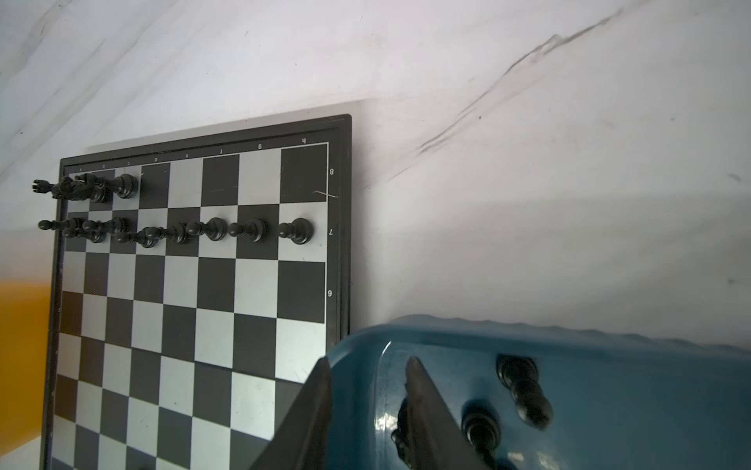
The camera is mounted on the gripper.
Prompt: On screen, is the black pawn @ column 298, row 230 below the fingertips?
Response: No.

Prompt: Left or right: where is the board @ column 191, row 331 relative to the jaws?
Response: From the hand's current position, the board @ column 191, row 331 is to the left.

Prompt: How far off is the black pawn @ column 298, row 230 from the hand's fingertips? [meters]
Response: The gap from the gripper tips to the black pawn @ column 298, row 230 is around 0.090 m.

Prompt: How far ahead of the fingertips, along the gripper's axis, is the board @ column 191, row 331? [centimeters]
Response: Looking down the gripper's axis, the fingertips are behind the board @ column 191, row 331 by 8.1 cm.

